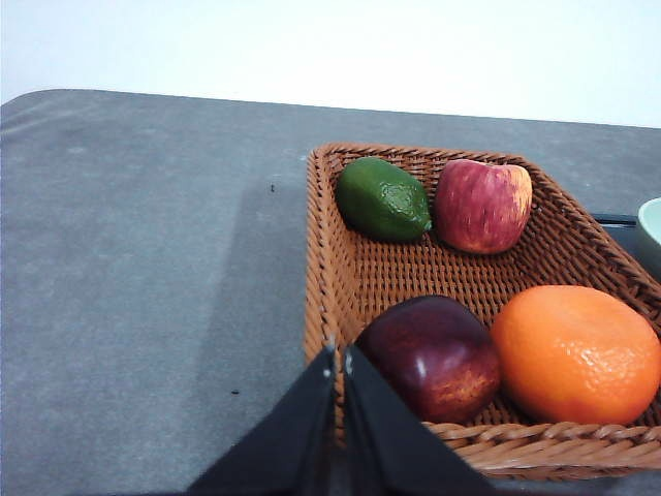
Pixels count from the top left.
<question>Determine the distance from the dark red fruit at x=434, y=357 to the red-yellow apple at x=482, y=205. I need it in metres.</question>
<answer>0.165</answer>
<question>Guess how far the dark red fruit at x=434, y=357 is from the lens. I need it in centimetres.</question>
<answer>19.8</answer>
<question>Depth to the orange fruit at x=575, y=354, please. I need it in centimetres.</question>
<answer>20.6</answer>
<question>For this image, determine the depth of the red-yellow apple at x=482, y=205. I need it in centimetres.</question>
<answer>33.1</answer>
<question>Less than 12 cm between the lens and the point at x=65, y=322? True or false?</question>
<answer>false</answer>
